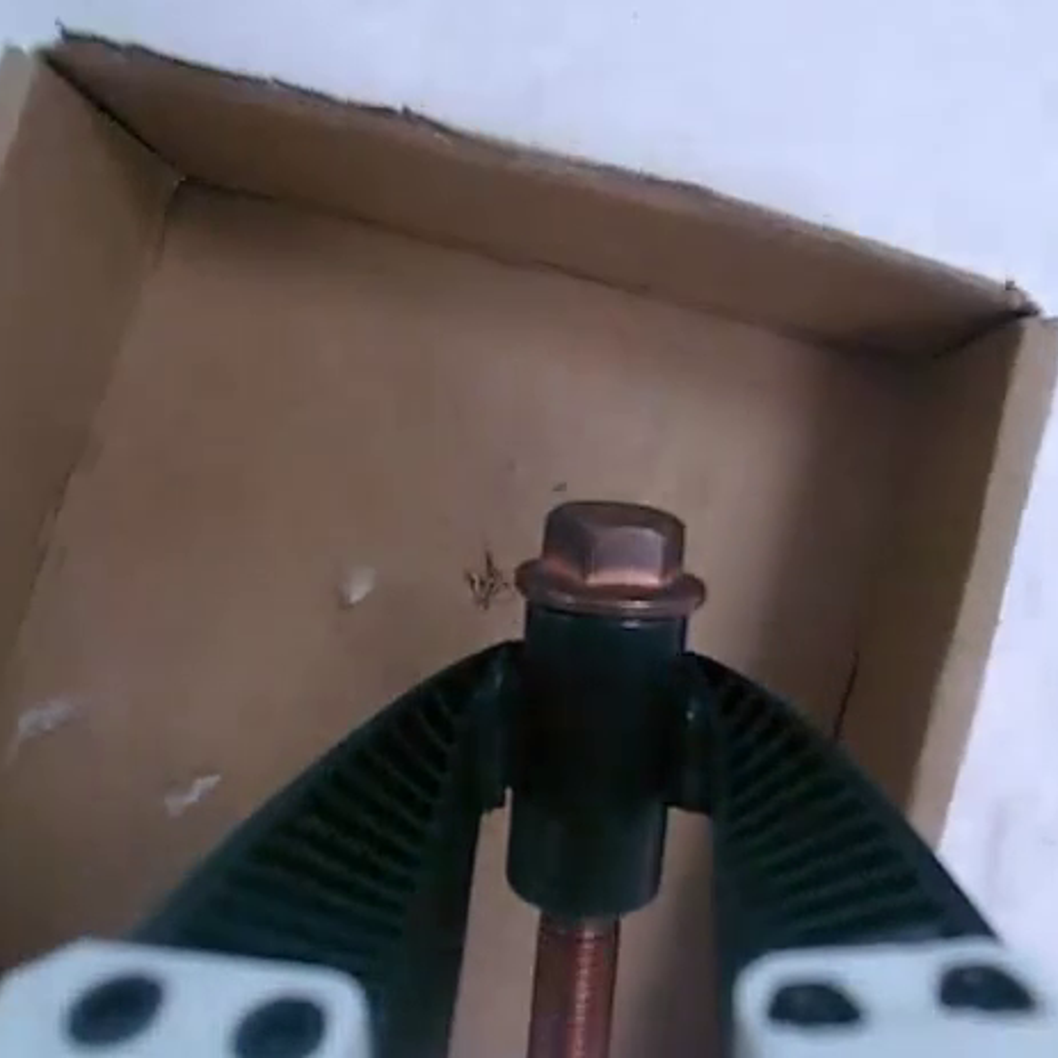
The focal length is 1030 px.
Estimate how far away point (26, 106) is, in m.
0.150
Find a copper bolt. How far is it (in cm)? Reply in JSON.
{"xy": [574, 967], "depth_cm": 12.5}
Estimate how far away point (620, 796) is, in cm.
11.9
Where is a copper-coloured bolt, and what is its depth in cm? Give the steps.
Pixel: (611, 560)
Opposite edges: (607, 613), (619, 504)
Size in the image = sqrt((619 - 607)^2 + (613 - 504)^2) = 110 px
Actual size ≈ 1.3 cm
Distance from the camera = focal length * actual size / size in the image = 1030 * 1.3 / 110 = 12.2 cm
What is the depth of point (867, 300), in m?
0.162
